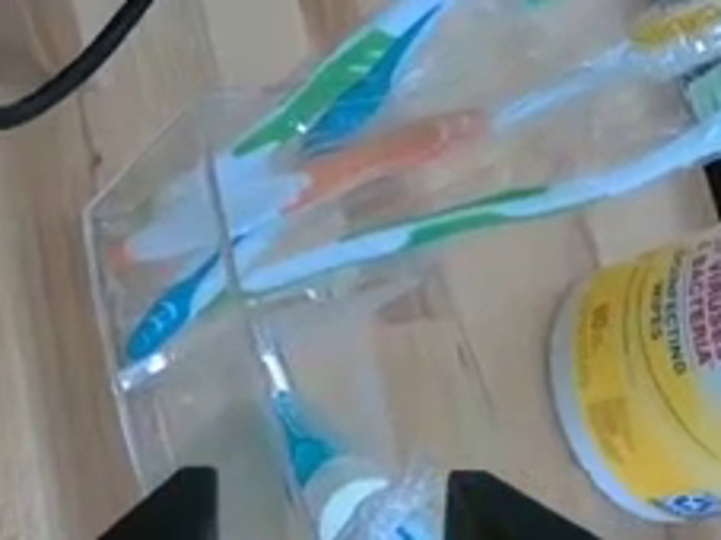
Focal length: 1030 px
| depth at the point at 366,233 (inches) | 11 |
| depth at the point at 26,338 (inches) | 11 |
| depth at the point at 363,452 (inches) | 14 |
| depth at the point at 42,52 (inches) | 13 |
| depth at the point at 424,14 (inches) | 10 |
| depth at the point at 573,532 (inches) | 4 |
